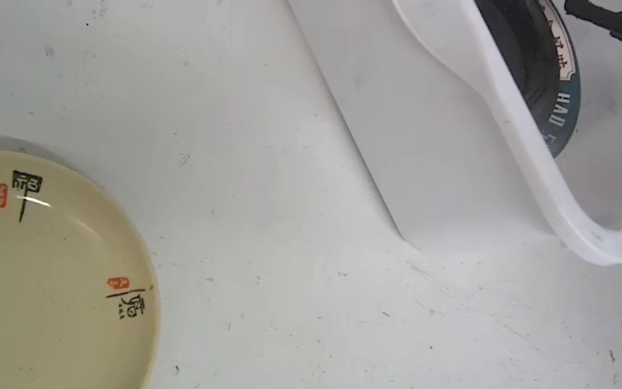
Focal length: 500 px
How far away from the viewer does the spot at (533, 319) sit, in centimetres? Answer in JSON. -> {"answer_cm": 40.6}
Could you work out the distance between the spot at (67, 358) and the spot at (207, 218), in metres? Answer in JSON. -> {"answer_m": 0.098}
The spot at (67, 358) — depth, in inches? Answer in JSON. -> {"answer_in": 9.7}
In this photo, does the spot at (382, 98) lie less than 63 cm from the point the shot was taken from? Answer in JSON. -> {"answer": true}
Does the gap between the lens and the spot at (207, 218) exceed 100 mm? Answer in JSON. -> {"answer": true}
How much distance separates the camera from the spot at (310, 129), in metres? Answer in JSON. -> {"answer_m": 0.349}
